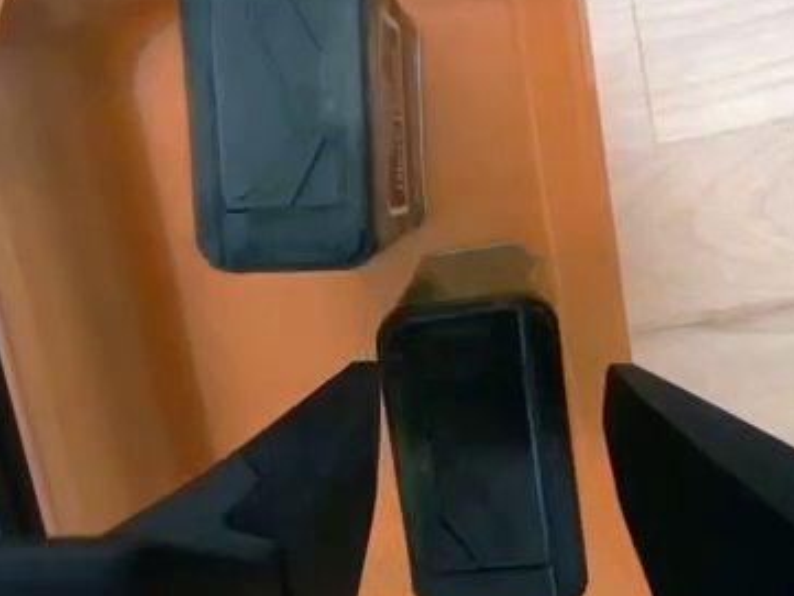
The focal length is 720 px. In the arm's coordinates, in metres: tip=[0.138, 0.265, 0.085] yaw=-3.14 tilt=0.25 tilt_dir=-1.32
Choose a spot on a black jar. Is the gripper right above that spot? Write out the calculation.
Black jar: at (473, 456)
Going straight down, the gripper lands at: (491, 398)
Gap right in the picture ≈ -0.003 m
Gap up in the picture ≈ -0.010 m
Picture right, in the arm's axes = (cos(yaw), sin(yaw)) = (cos(-3.14), sin(-3.14)) = (-1.000, -0.002)
Picture up, in the arm's axes = (-sin(yaw), cos(yaw)) = (0.002, -1.000)
Move = gap right * picture right + gap up * picture up = -0.003 * (-1.000, -0.002) + (-0.010) * (0.002, -1.000) = (0.003, 0.010) m
New position = tip + move = (0.138, 0.265) + (0.003, 0.010) = (0.141, 0.275) m
Length of the move = sqrt(0.003^2 + 0.010^2) = 0.010 m
Lined up (within 0.02 m)? 0.010 < 0.02, so yes
